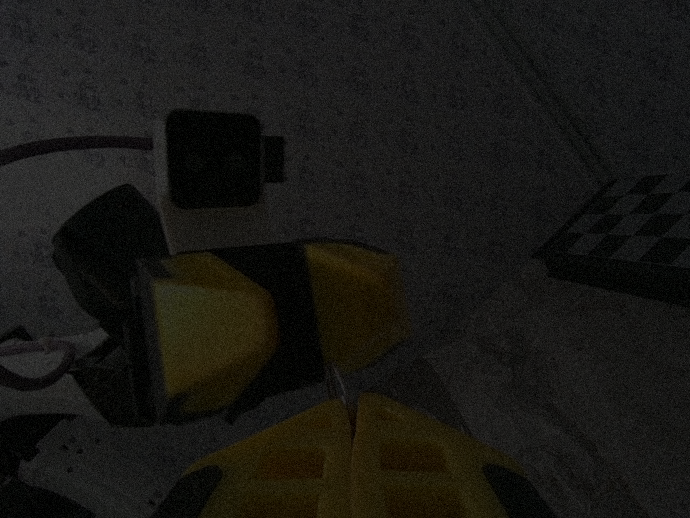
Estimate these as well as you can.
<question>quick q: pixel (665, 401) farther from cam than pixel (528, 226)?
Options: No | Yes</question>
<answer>No</answer>
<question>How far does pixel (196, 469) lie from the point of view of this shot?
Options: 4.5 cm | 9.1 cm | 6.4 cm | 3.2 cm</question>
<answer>6.4 cm</answer>
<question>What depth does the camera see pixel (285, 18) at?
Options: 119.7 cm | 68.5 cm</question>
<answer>68.5 cm</answer>
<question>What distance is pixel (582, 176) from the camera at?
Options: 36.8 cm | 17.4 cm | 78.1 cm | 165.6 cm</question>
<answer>78.1 cm</answer>
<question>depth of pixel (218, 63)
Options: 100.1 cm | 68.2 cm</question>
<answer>68.2 cm</answer>
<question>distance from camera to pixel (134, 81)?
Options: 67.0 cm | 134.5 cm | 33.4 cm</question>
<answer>67.0 cm</answer>
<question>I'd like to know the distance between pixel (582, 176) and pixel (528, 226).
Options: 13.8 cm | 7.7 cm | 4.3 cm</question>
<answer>13.8 cm</answer>
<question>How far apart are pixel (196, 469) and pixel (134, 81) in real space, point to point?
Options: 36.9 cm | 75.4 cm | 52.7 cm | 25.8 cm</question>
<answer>75.4 cm</answer>
